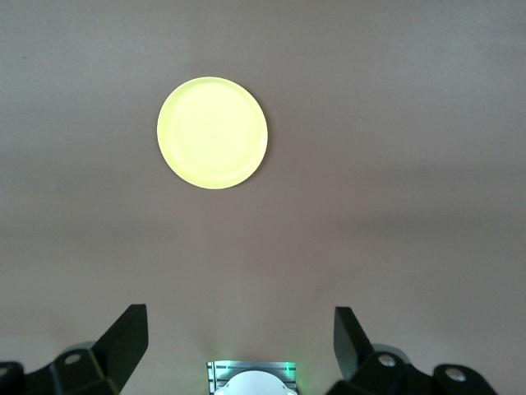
Edge to edge, how wide is the yellow plate? Report lengths in cm. Return JSON. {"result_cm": 18.6}
